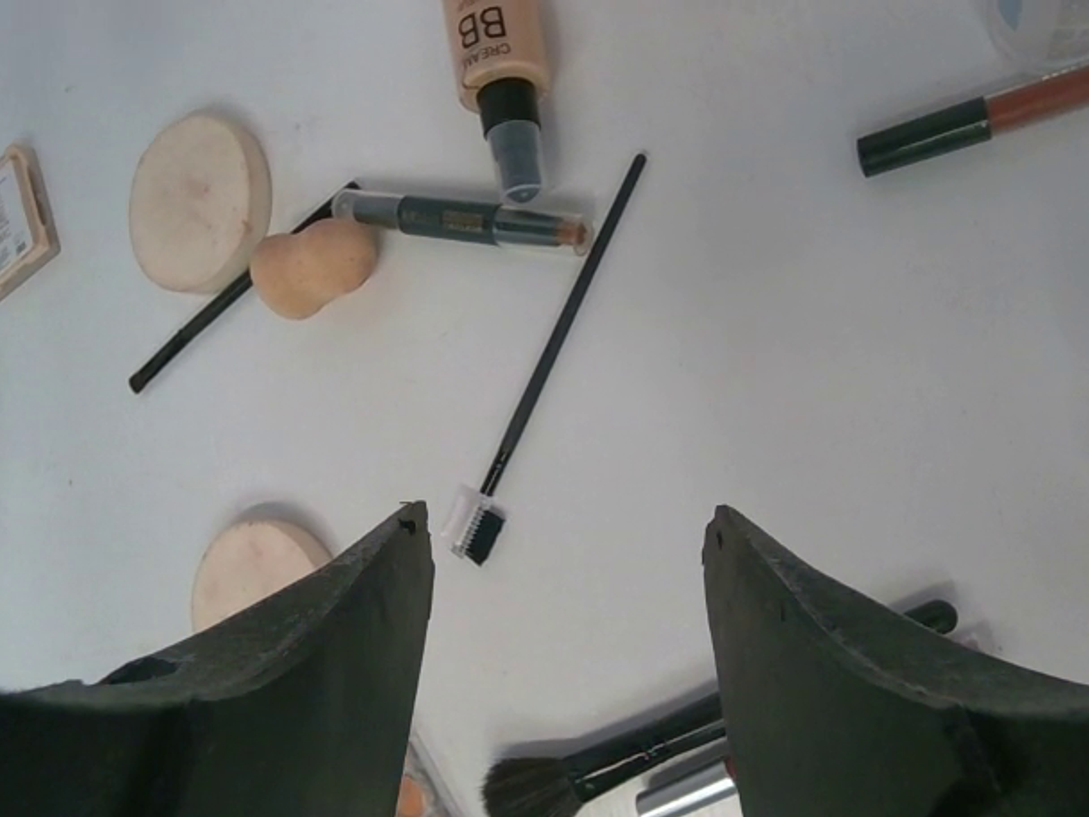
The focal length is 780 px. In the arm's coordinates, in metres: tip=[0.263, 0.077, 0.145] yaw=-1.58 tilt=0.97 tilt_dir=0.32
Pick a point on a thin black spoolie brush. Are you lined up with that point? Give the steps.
Thin black spoolie brush: at (477, 518)
Spot straight below the gripper: (736, 477)
Gap right in the image ≈ -0.107 m
Gap up in the image ≈ -0.019 m
Image right, in the arm's axes = (cos(yaw), sin(yaw)) = (cos(-1.58), sin(-1.58)) = (-0.009, -1.000)
Image up, in the arm's axes = (-sin(yaw), cos(yaw)) = (1.000, -0.009)
Move = gap right · image right + gap up · image up = -0.107 · (-0.009, -1.000) + (-0.019) · (1.000, -0.009) = (-0.018, 0.107) m
New position = tip + move = (0.263, 0.077) + (-0.018, 0.107) = (0.245, 0.184) m
Length of the move = √((-0.018)² + 0.107²) = 0.109 m
Lined up (within 0.02 m)? 0.109 ≥ 0.02, so no
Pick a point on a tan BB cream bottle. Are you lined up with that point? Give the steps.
Tan BB cream bottle: at (504, 76)
Spot straight below the gripper: (736, 477)
Gap right in the image ≈ -0.081 m
Gap up in the image ≈ 0.150 m
Image right, in the arm's axes = (cos(yaw), sin(yaw)) = (cos(-1.58), sin(-1.58)) = (-0.009, -1.000)
Image up, in the arm's axes = (-sin(yaw), cos(yaw)) = (1.000, -0.009)
Move = gap right · image right + gap up · image up = -0.081 · (-0.009, -1.000) + 0.150 · (1.000, -0.009) = (0.151, 0.080) m
New position = tip + move = (0.263, 0.077) + (0.151, 0.080) = (0.414, 0.157) m
Length of the move = √(0.151² + 0.080²) = 0.171 m
Lined up (within 0.02 m)? 0.171 ≥ 0.02, so no
